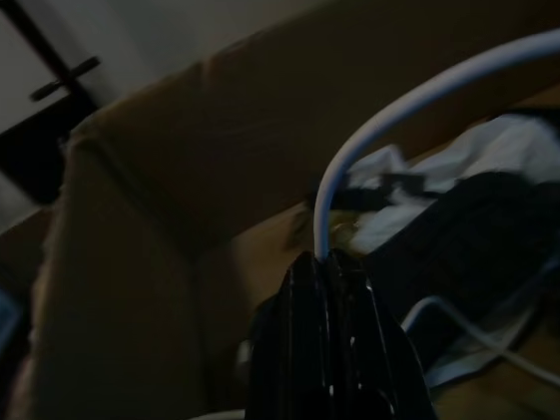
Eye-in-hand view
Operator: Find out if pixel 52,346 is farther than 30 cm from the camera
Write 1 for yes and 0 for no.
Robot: 0
